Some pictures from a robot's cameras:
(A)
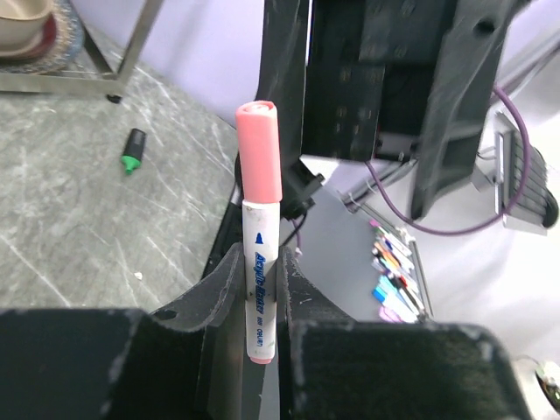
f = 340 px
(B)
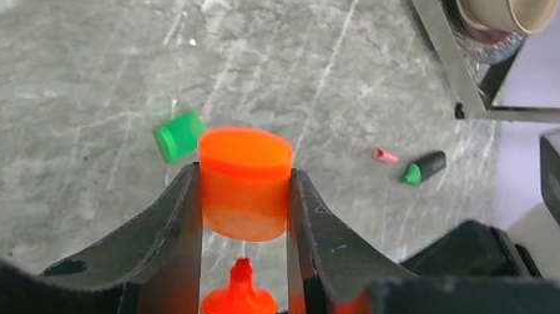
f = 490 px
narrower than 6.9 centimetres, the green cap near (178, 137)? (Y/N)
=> Y
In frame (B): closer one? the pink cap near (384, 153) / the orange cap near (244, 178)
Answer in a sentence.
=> Looking at the pink cap near (384, 153) and the orange cap near (244, 178), what sits nearer the lens is the orange cap.
